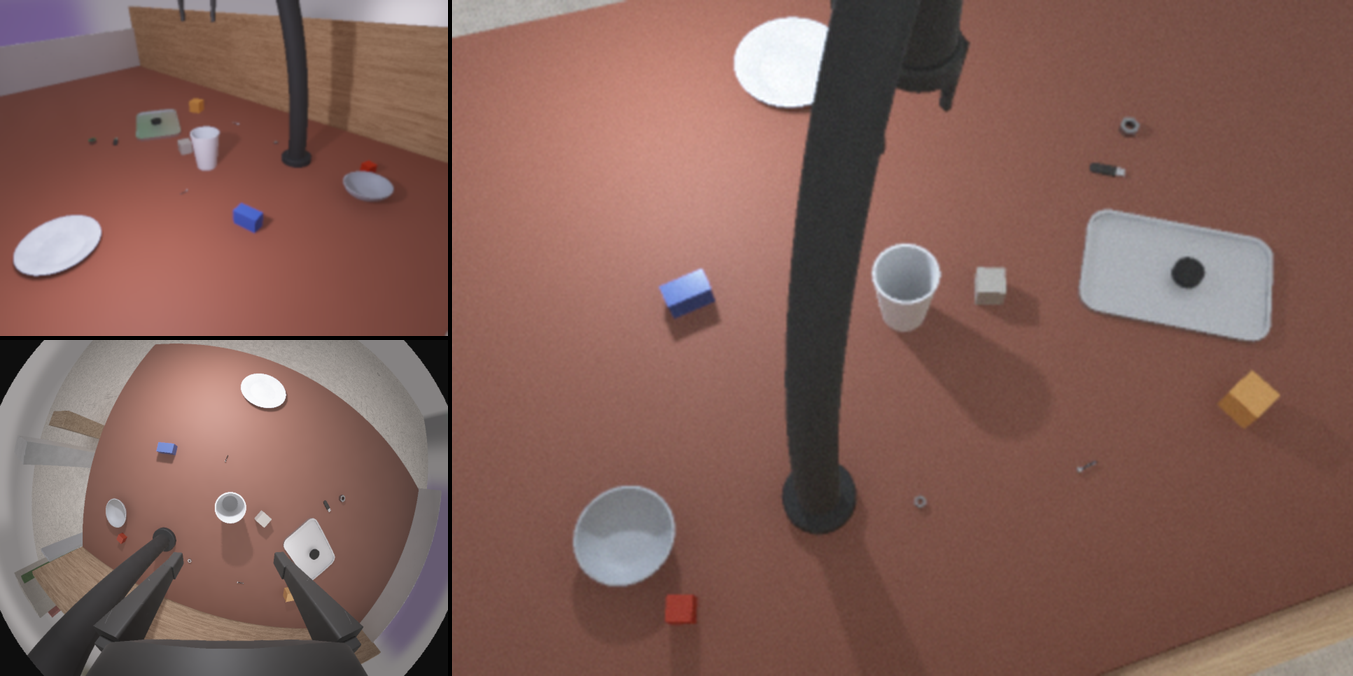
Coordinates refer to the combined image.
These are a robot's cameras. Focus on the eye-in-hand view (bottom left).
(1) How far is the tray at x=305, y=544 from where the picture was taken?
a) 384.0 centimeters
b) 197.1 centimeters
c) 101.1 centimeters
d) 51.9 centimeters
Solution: d
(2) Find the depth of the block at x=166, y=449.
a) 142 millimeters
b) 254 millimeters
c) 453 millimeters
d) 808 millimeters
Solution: c
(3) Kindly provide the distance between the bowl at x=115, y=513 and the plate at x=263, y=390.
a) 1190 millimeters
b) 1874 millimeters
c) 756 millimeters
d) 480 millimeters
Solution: c
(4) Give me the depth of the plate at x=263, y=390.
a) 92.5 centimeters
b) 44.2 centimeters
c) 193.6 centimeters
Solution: b
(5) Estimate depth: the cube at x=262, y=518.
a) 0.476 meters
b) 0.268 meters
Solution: a
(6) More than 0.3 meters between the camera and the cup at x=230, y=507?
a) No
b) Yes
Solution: b
